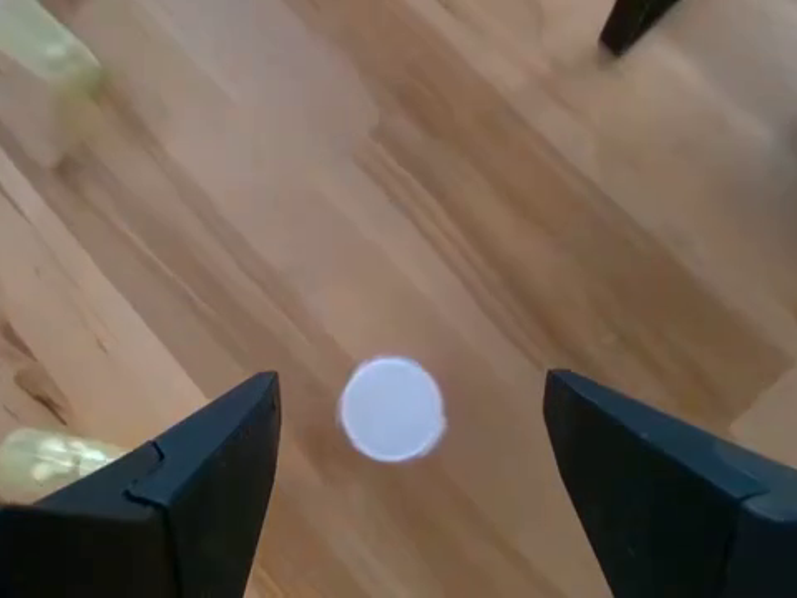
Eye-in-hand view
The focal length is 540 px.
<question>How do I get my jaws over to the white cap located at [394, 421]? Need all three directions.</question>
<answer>0.1 cm left / 5.8 cm down / 7.8 cm forward.</answer>
